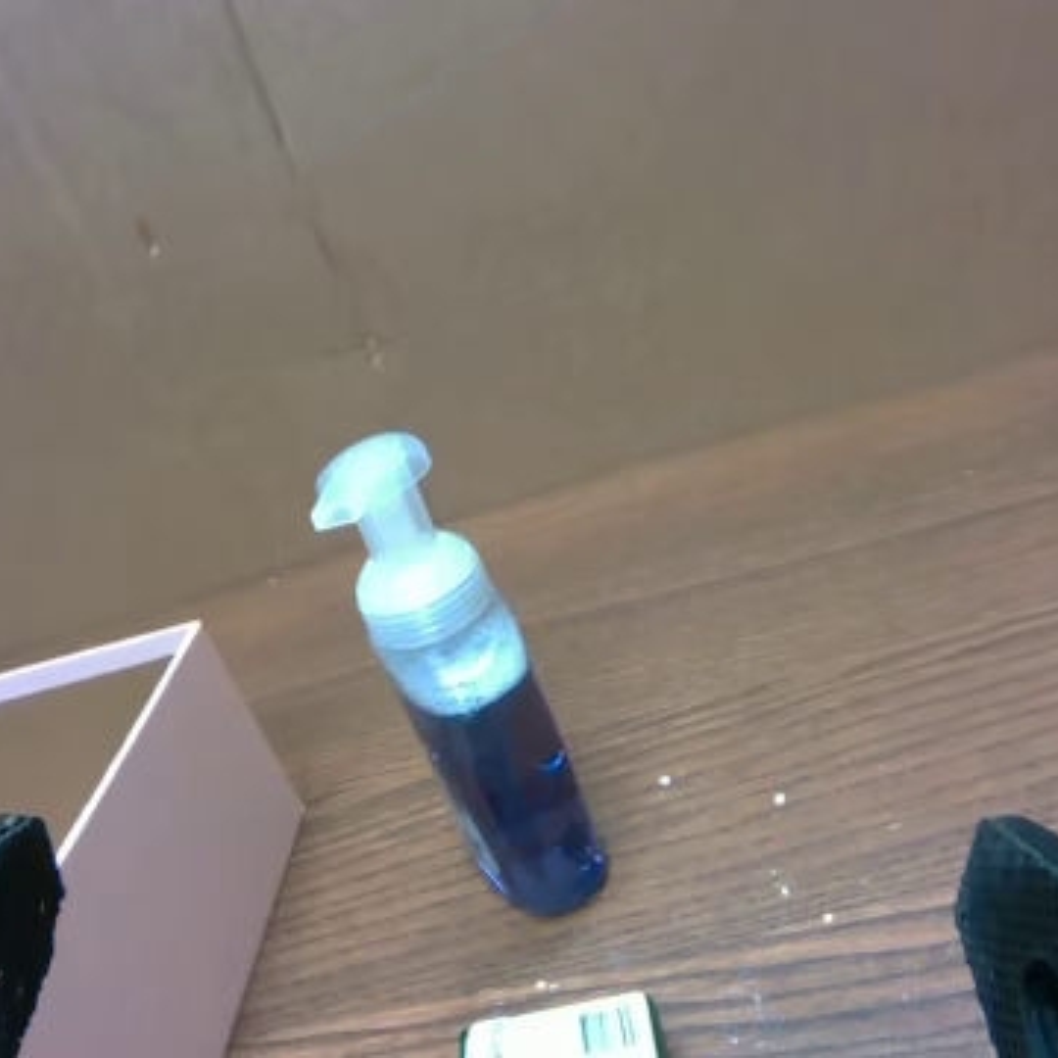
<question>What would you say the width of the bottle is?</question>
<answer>About 40 mm</answer>
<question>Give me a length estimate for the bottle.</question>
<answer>About 169 mm</answer>
